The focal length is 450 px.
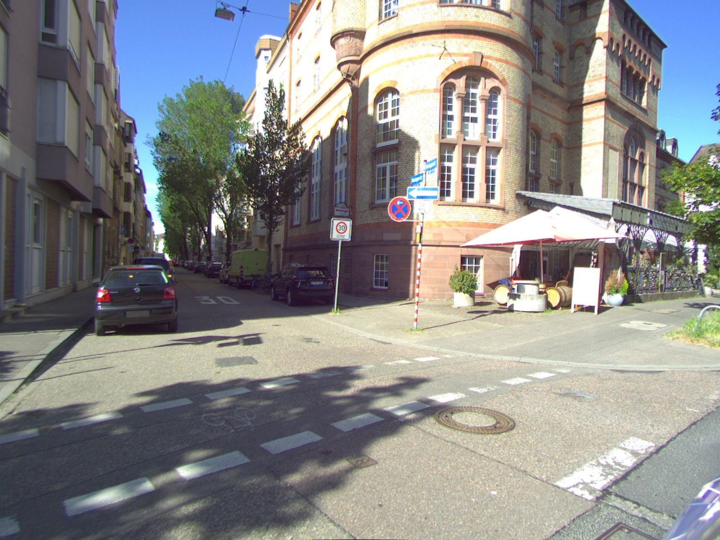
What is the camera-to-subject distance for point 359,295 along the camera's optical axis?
20.4 m

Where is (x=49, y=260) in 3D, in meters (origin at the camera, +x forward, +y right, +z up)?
(15.44, -10.73, 0.32)

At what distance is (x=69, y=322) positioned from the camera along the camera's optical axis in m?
10.1

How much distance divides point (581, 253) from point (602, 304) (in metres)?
12.8

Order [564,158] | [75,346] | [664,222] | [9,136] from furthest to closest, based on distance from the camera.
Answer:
[564,158] > [664,222] > [9,136] > [75,346]

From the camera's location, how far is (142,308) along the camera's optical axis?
9.33 metres

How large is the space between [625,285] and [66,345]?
16135mm

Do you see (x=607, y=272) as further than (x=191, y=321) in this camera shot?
Yes

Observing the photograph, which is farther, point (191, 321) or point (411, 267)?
point (411, 267)

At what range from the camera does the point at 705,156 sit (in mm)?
13479

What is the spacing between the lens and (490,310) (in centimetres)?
1394

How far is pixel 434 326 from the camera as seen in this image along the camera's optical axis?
11.2 metres

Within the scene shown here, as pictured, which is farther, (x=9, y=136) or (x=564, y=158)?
(x=564, y=158)

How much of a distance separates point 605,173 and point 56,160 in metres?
25.5

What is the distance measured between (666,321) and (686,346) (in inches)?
126

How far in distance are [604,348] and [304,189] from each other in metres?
19.8

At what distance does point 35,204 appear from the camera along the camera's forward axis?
1435 centimetres

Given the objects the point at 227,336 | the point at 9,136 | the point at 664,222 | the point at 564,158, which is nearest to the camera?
the point at 227,336

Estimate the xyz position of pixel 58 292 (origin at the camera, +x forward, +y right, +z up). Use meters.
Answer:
(16.76, -11.30, -0.79)

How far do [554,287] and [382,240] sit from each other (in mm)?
7350

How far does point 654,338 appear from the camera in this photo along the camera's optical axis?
32.3ft

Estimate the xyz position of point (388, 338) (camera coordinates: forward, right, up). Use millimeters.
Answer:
(9589, 608, -1415)

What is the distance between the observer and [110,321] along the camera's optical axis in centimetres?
911
